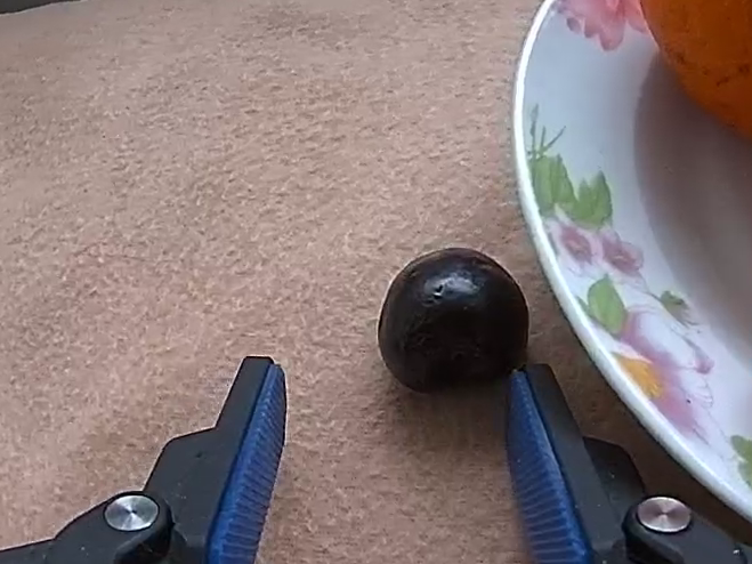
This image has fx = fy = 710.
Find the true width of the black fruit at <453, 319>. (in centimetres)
2.7 cm
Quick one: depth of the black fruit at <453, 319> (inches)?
4.8 in
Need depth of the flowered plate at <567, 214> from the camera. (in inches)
4.6 in
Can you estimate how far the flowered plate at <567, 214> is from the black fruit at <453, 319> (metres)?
0.027 m
